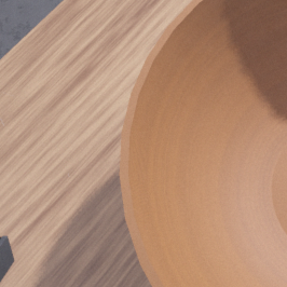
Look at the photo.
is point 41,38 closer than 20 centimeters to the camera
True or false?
False.
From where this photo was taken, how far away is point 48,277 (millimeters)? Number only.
217
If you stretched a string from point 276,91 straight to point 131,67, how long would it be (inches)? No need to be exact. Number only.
3
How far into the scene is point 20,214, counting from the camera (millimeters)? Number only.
233
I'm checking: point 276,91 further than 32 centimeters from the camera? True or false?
False.
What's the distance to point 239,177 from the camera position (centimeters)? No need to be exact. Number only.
21
